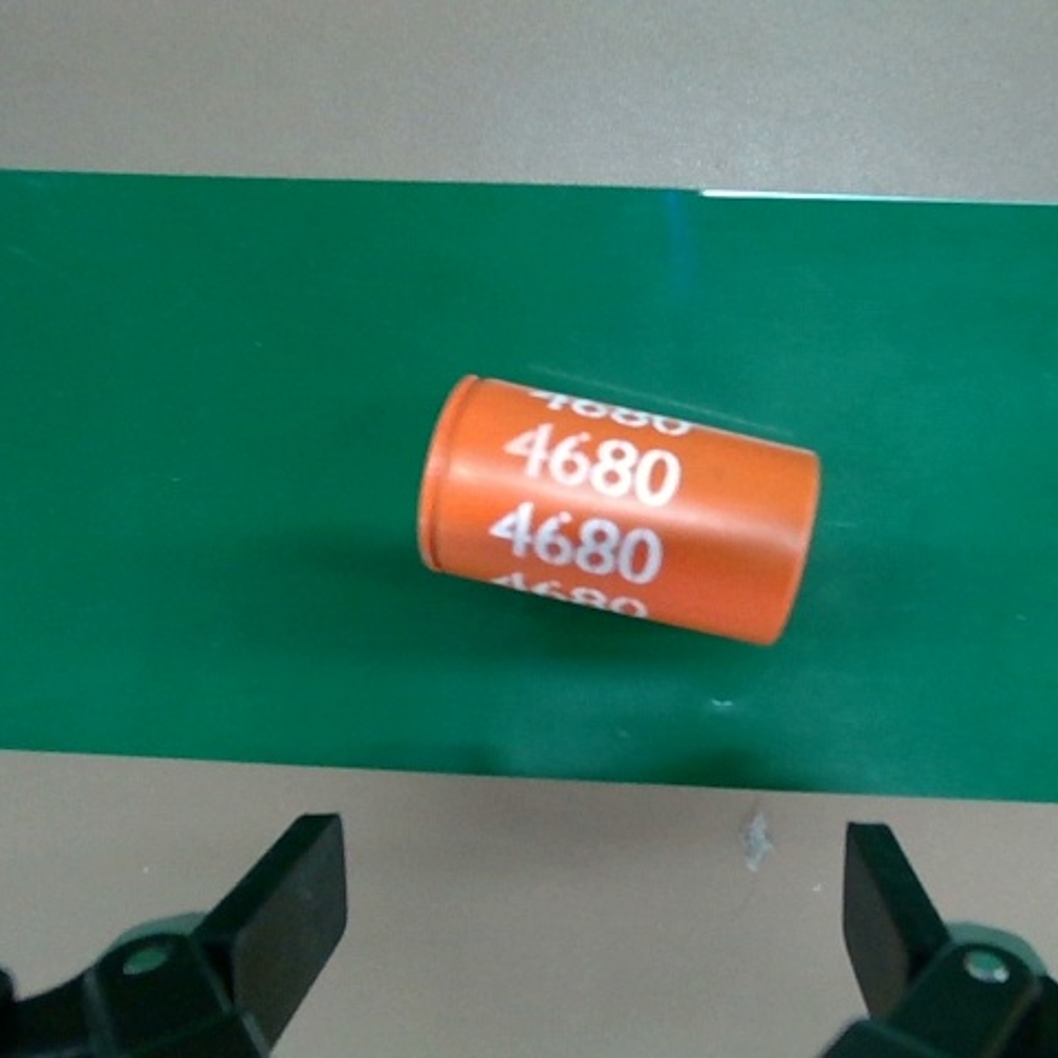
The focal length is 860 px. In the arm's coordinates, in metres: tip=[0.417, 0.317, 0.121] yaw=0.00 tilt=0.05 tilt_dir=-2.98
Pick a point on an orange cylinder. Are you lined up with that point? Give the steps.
Orange cylinder: at (620, 538)
Going straight down, the gripper lands at: (625, 735)
Error right in the image: about 0.004 m
Error up in the image: about 0.057 m
Image right, in the arm's axes = (cos(yaw), sin(yaw)) = (cos(0.00), sin(0.00)) = (1.000, 0.000)
Image up, in the arm's axes = (-sin(yaw), cos(yaw)) = (0.000, 1.000)
Move = error right * image right + error up * image up = 0.004 * (1.000, 0.000) + 0.057 * (0.000, 1.000) = (0.004, 0.057) m
Target = tip + move = (0.417, 0.317) + (0.004, 0.057) = (0.421, 0.374) m
Distance to move = sqrt(0.004^2 + 0.057^2) = 0.057 m
Lined up (within 0.02 m)? 0.057 >= 0.02, so no
